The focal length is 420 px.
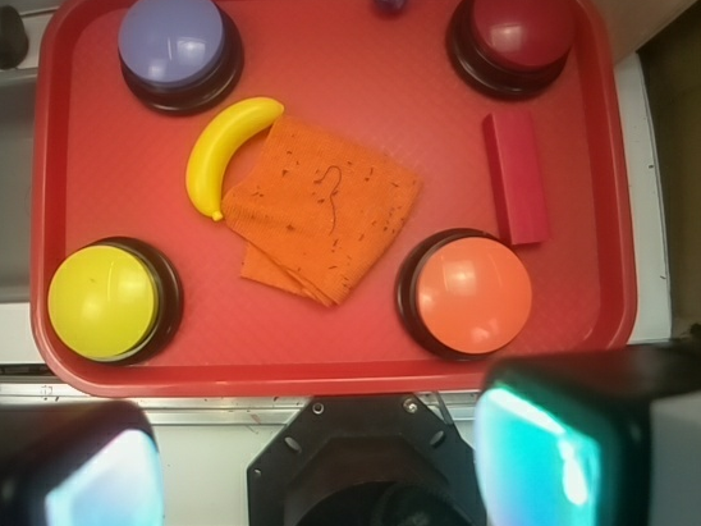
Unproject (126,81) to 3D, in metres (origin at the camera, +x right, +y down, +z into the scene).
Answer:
(-0.159, -0.130, 0.286)

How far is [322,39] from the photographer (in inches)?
12.06

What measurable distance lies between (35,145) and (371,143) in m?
0.236

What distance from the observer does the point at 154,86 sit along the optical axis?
10.68 inches

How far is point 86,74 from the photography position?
0.953 ft

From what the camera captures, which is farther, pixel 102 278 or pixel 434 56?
pixel 434 56

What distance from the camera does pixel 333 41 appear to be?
30.7 cm

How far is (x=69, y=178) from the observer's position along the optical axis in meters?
0.282

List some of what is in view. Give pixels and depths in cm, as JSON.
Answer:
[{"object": "small curved yellow banana", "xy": [229, 152], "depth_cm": 27.5}, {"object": "red block", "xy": [516, 177], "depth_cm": 29.3}, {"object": "red button", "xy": [521, 27], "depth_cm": 28.3}, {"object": "yellow button", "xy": [108, 301], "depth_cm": 24.3}, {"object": "orange button", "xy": [472, 296], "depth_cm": 26.3}, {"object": "lavender button", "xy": [175, 44], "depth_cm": 26.4}]

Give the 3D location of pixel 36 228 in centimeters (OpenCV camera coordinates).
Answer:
(-21.3, -2.4, 26.6)

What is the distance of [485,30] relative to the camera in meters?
0.285

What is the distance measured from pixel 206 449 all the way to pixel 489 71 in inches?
12.82

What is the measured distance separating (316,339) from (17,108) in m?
0.282

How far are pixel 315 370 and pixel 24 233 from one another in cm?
22.9

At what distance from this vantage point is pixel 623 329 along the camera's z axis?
0.964 feet

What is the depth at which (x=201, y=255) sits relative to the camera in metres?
0.284

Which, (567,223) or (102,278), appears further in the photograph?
(567,223)
